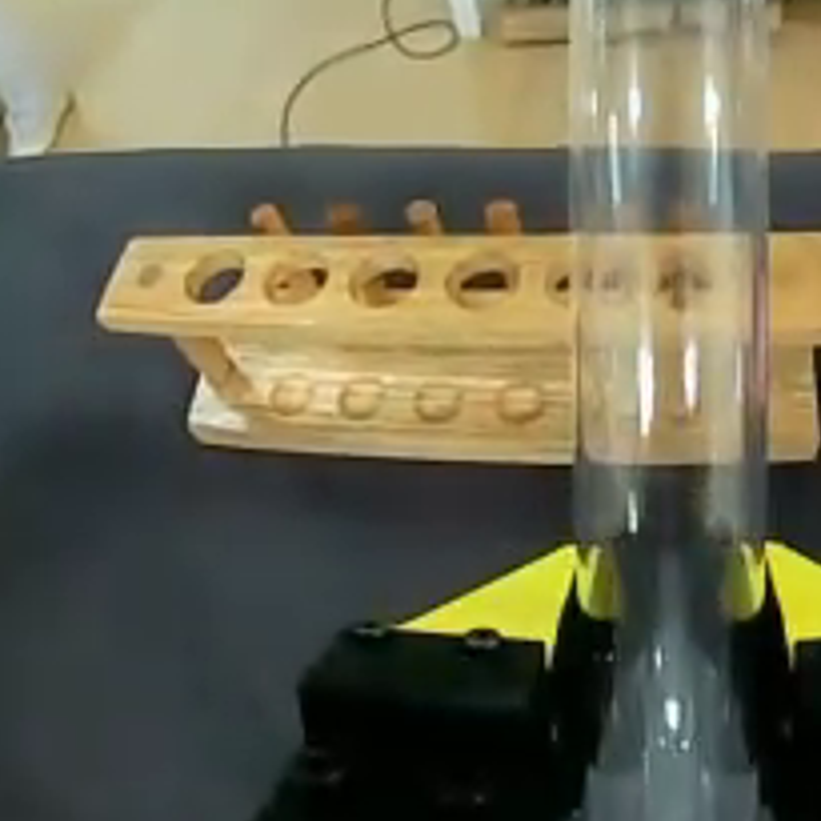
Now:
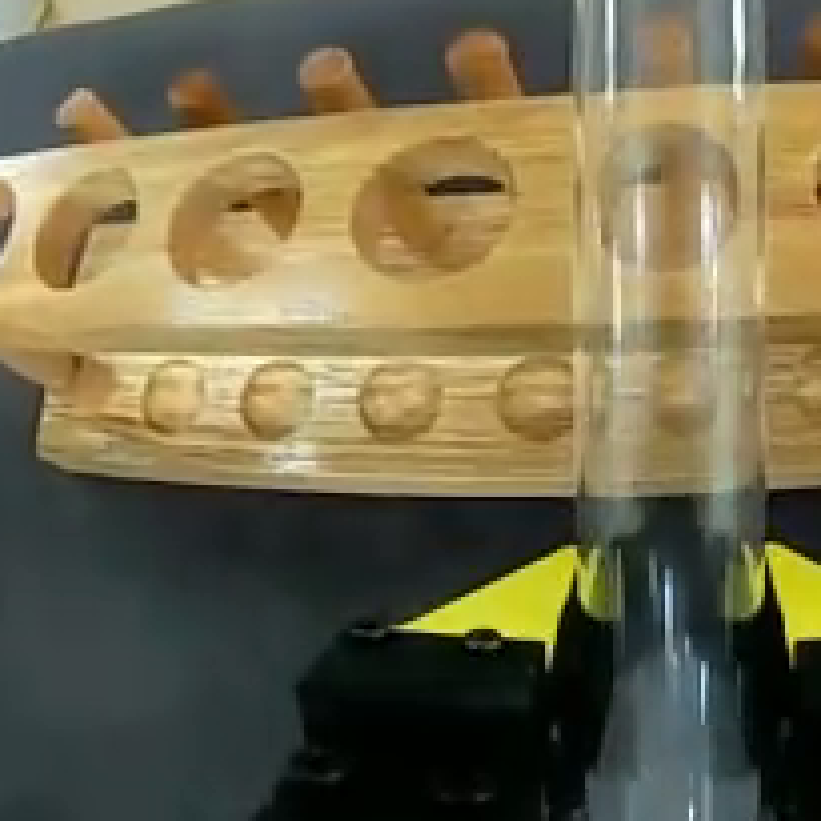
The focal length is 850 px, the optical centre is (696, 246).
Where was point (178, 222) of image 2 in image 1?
[353, 279]
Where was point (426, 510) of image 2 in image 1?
[448, 469]
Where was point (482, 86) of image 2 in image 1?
[504, 228]
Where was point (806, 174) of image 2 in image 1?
[647, 275]
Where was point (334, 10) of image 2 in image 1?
[395, 166]
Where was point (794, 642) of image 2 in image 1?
on the gripper
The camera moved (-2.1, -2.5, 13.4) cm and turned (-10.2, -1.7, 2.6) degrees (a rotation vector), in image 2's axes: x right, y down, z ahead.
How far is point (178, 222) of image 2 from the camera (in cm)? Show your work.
Same point in image 1: (353, 279)
Lens distortion: too large to triangulate
Depth ~ 10.7 cm
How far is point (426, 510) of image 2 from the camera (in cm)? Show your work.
Same point in image 1: (448, 469)
Lens distortion: too large to triangulate
Depth ~ 17.0 cm
